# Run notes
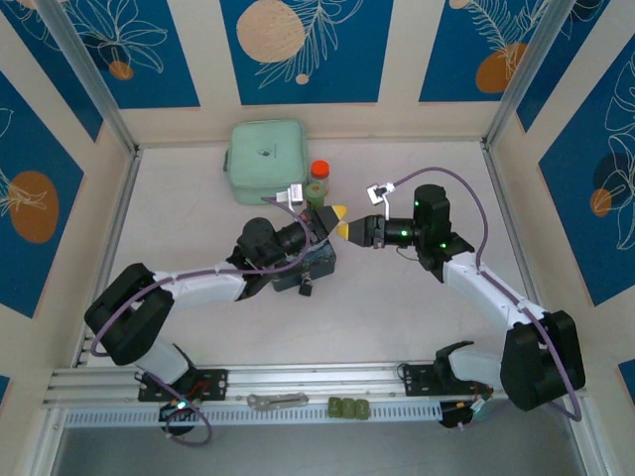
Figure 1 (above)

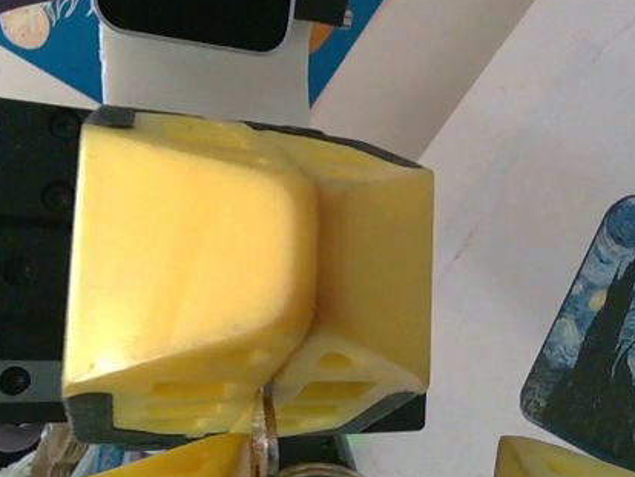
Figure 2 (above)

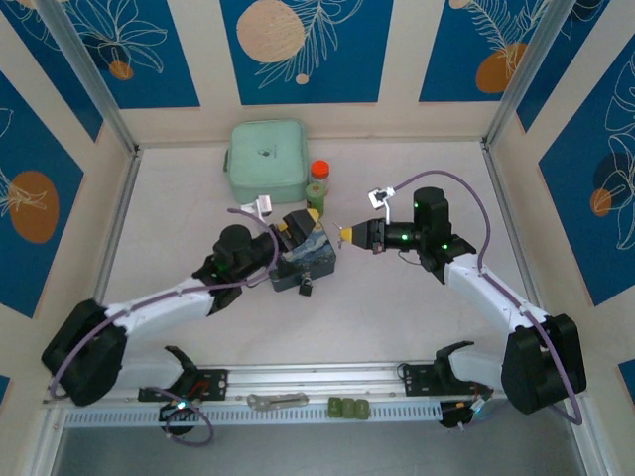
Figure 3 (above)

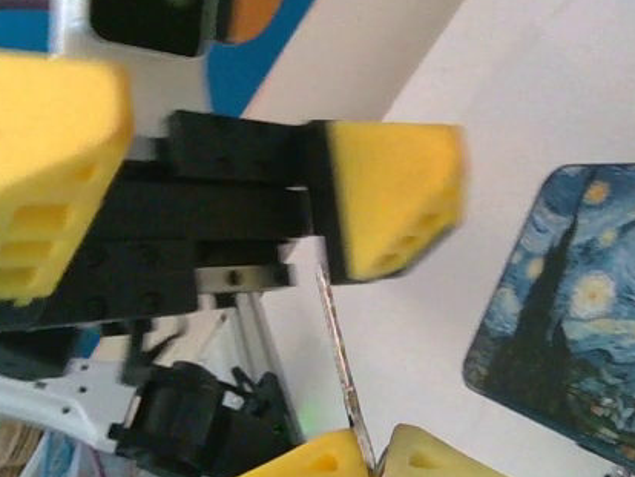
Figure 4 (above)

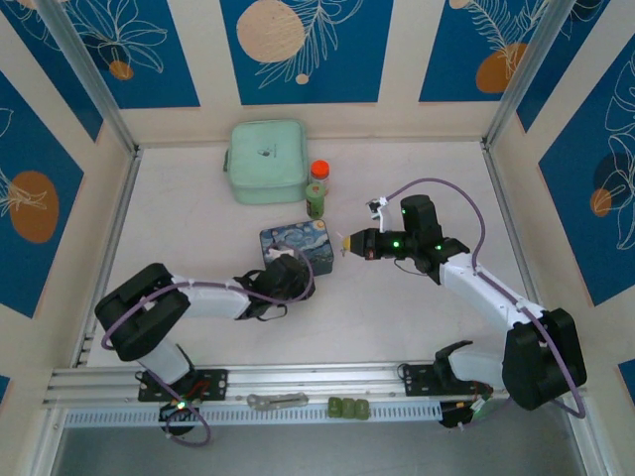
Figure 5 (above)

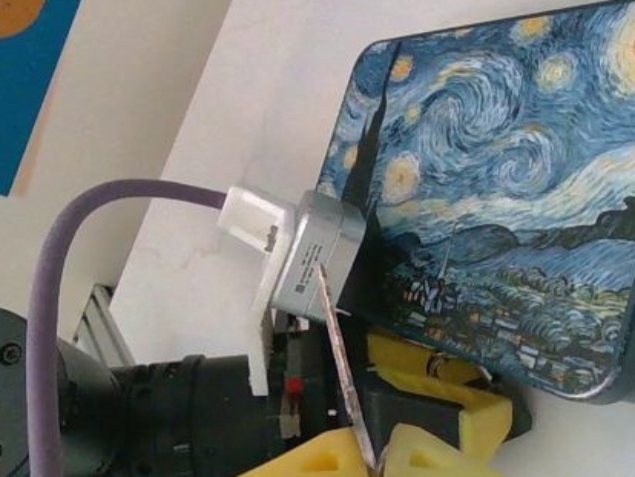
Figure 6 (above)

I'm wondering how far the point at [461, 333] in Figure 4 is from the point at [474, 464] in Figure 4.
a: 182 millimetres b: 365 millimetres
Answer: b: 365 millimetres
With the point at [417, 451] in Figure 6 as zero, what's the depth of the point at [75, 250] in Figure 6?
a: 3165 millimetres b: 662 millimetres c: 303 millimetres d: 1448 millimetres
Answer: b: 662 millimetres
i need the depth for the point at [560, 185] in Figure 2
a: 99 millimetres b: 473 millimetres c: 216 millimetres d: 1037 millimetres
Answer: b: 473 millimetres
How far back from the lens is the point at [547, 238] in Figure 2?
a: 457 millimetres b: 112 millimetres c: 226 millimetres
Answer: a: 457 millimetres
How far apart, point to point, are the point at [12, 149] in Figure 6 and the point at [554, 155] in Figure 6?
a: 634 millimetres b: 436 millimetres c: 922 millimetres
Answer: a: 634 millimetres
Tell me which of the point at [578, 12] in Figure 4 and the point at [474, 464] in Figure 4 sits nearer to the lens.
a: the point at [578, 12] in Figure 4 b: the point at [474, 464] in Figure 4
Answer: b: the point at [474, 464] in Figure 4
